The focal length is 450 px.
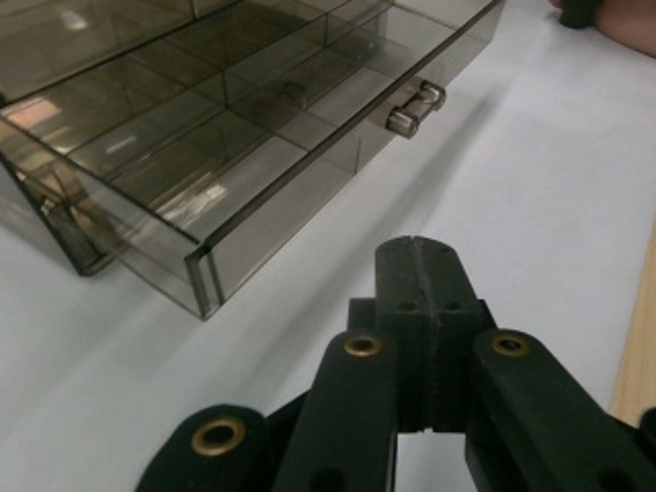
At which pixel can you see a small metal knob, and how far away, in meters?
(413,109), 0.177 meters

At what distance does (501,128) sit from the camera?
251 mm

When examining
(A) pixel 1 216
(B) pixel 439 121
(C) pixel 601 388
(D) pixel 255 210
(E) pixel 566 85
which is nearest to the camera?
(D) pixel 255 210

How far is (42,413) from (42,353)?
2.2cm

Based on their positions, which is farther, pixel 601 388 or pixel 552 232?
pixel 552 232

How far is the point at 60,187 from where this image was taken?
5.84 inches

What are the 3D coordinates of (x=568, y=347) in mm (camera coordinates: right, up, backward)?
(92, -39, -162)

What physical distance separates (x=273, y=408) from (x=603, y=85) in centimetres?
29.7

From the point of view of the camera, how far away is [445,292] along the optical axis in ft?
0.272

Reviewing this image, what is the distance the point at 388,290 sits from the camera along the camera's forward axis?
0.282ft

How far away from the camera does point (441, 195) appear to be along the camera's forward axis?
0.702 feet

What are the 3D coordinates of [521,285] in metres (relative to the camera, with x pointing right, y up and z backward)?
(0.082, -0.017, -0.180)

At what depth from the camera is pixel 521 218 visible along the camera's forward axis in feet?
0.672

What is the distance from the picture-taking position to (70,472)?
13.9 cm

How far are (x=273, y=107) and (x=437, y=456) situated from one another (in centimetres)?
19.5

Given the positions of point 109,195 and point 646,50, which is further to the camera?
point 646,50

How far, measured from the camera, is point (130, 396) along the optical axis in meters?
0.154

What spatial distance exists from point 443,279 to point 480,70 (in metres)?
0.254
